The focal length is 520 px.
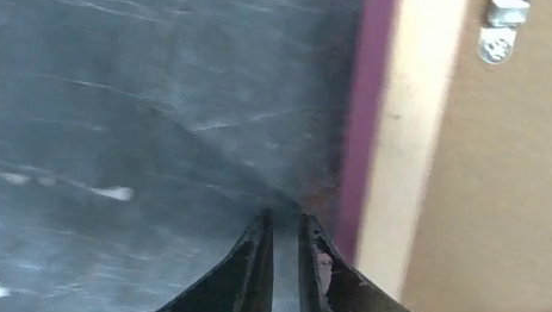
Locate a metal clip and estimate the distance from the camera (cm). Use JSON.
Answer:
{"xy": [504, 10], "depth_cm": 12.1}

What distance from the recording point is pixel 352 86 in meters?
0.13

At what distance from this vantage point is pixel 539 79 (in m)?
0.13

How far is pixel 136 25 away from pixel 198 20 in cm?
1.4

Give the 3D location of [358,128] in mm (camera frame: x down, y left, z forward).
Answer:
(-7, -22, 135)

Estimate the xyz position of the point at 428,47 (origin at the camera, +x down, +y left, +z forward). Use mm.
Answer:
(-26, -36, 121)

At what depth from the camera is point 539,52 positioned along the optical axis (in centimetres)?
12.9

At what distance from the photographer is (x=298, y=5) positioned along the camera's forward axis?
11.9 centimetres

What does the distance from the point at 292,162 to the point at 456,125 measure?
0.04m

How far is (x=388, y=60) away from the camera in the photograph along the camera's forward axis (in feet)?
0.40

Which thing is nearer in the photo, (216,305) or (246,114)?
(216,305)

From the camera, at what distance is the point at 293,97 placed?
131 millimetres

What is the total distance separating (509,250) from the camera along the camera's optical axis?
16.8 cm

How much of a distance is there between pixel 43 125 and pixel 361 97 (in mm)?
78

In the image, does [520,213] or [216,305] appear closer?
[216,305]

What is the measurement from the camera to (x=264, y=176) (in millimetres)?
142

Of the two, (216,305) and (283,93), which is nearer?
(216,305)

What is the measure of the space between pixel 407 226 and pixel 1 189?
110 mm
